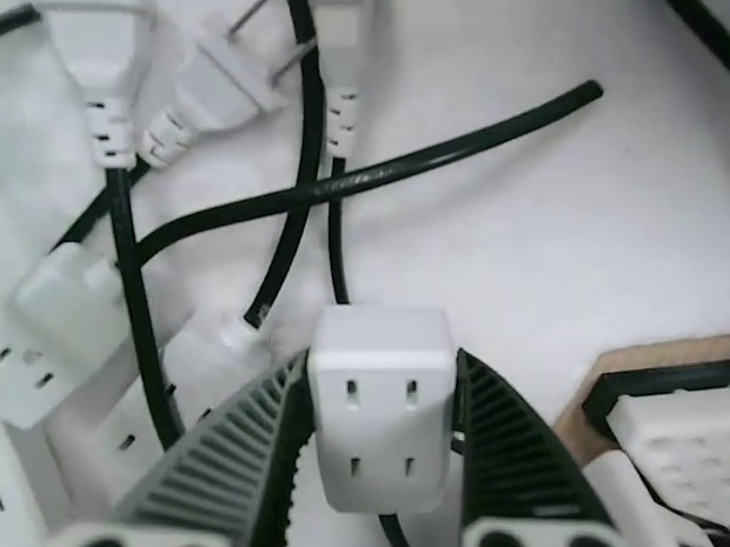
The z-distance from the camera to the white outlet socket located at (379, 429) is 11.6 centimetres.
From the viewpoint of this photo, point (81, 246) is 13.6 centimetres away.
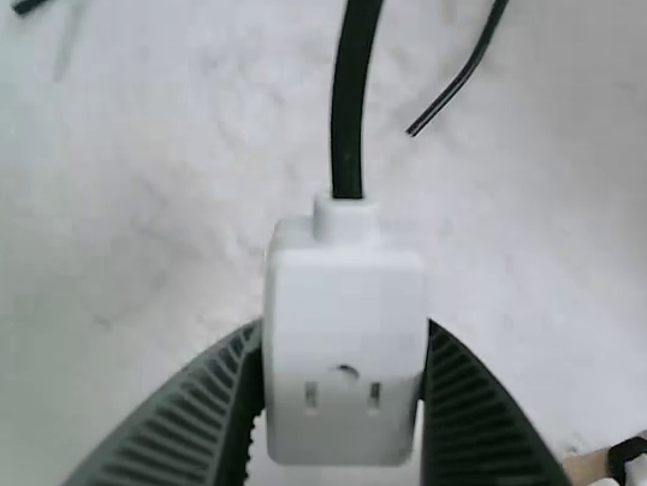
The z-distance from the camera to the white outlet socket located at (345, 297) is 10.7 centimetres.
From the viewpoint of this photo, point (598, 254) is 21.9 centimetres away.
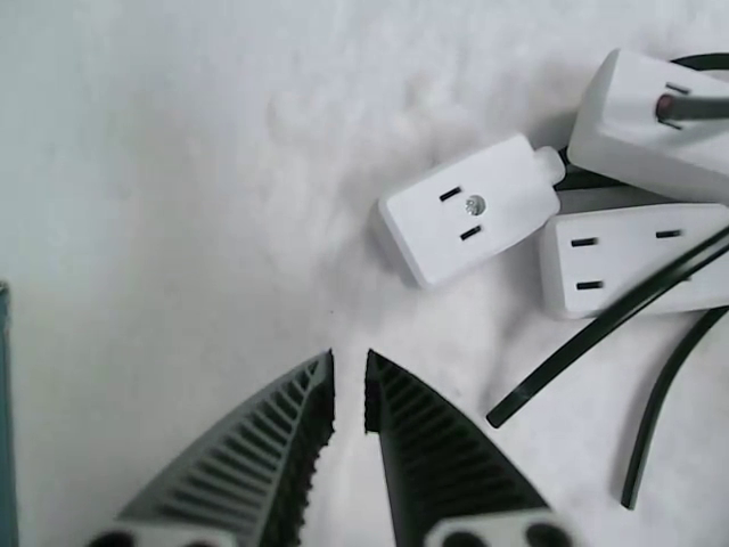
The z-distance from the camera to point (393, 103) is 15.2 centimetres.
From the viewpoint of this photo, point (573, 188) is 14.3 centimetres away.
